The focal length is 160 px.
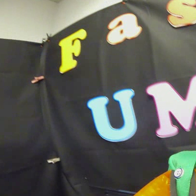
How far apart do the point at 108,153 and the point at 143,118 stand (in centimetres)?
35.3

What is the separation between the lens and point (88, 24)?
1102 mm

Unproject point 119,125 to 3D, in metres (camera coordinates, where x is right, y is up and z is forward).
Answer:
(0.119, -0.176, 0.877)

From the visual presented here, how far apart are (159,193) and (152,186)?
0.012m

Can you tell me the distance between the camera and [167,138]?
28.10 inches

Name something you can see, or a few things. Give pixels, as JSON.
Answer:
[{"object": "small white button", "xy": [178, 172]}]

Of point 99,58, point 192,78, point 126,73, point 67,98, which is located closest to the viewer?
point 192,78

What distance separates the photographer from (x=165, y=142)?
2.366ft

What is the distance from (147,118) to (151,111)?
0.151ft

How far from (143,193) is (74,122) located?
1.025 m

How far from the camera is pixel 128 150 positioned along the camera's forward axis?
84.9 centimetres

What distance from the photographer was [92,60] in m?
1.018

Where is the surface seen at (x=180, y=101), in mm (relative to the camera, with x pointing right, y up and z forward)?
(392, -16, 678)

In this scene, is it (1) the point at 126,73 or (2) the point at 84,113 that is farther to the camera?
(2) the point at 84,113

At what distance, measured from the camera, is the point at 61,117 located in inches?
46.32

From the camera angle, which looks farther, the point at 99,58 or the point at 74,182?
the point at 74,182

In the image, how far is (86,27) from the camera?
1107 mm

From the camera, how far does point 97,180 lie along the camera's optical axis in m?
1.007
